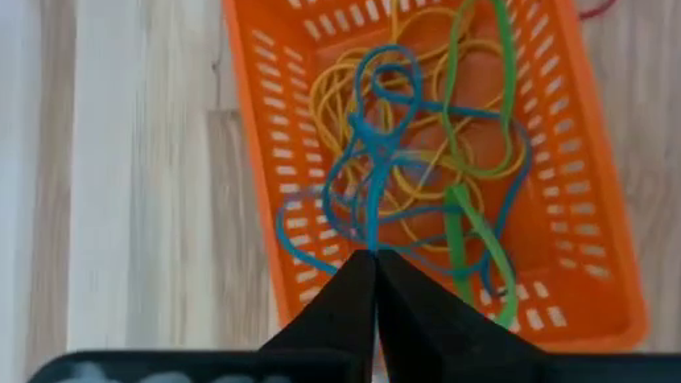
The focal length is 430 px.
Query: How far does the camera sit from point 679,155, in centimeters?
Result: 16.8 centimeters
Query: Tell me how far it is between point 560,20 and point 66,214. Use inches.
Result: 10.7 inches
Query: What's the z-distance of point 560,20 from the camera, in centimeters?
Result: 13.1 centimeters
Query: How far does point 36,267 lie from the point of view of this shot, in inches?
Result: 10.2 inches
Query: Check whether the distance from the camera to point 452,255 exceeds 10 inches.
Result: No
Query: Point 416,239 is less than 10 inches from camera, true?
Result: Yes
